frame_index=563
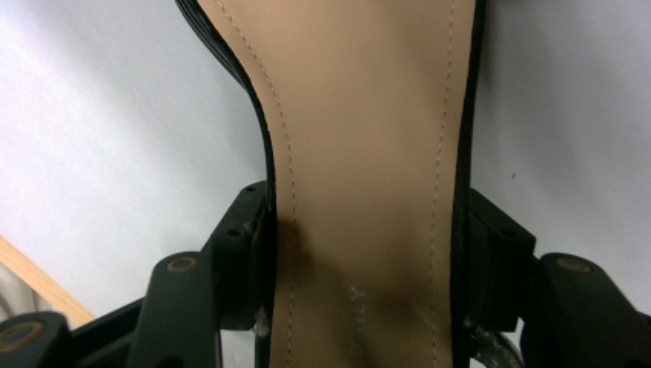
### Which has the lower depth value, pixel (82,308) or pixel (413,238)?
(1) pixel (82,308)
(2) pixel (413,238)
2

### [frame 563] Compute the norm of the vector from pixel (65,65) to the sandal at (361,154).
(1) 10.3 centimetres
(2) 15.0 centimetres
1

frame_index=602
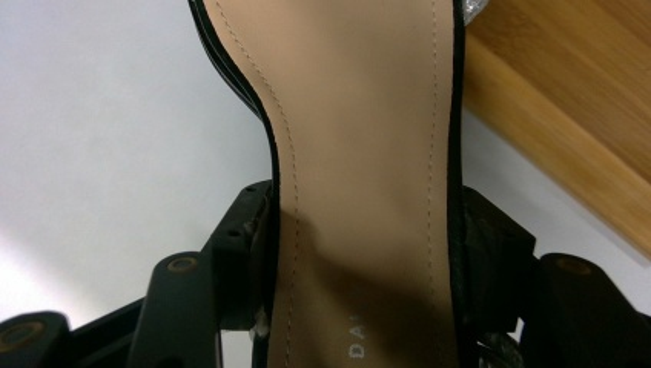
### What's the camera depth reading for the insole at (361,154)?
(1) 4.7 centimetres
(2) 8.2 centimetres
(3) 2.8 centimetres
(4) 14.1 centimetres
2

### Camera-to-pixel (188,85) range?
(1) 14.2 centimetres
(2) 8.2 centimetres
1

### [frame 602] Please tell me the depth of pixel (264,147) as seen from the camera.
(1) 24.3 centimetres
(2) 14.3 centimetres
2

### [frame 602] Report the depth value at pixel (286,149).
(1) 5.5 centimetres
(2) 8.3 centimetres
2

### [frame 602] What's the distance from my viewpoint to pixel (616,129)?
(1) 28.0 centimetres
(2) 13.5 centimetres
2

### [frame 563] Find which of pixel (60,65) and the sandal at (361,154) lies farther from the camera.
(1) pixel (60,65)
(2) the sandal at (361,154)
1

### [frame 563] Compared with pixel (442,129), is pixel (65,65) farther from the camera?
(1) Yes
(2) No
1

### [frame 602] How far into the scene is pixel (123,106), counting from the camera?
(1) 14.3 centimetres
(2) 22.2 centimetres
1

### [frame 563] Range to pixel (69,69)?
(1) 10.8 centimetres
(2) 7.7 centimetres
1

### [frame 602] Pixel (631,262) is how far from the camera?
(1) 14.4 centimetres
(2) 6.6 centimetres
1

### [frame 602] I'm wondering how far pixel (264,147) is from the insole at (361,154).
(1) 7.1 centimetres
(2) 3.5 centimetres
1

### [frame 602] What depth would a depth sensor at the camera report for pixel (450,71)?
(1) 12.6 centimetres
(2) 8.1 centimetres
2

